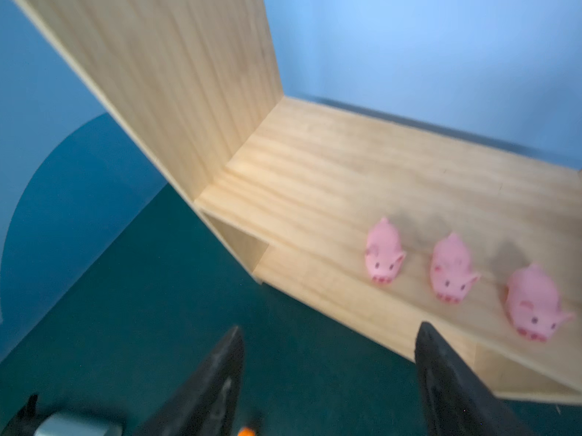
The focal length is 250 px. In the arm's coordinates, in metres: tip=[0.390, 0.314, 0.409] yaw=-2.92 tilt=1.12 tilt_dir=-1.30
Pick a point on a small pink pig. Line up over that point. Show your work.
Small pink pig: at (533, 306)
Spot straight below the gripper: (340, 384)
Error right in the picture ≈ 0.141 m
Error up in the picture ≈ 0.030 m
Picture right, in the arm's axes = (cos(yaw), sin(yaw)) = (cos(-2.92), sin(-2.92)) = (-0.976, -0.220)
Picture up, in the arm's axes = (-sin(yaw), cos(yaw)) = (0.220, -0.976)
Move = error right × picture right + error up × picture up = 0.141 × (-0.976, -0.220) + 0.030 × (0.220, -0.976) = (-0.131, -0.060) m
Target = tip + move = (0.390, 0.314) + (-0.131, -0.060) = (0.259, 0.254) m
Length of the move = √((-0.131)² + (-0.060)²) = 0.144 m
Lined up already (within 0.02 m)? 0.144 ≥ 0.02, so no
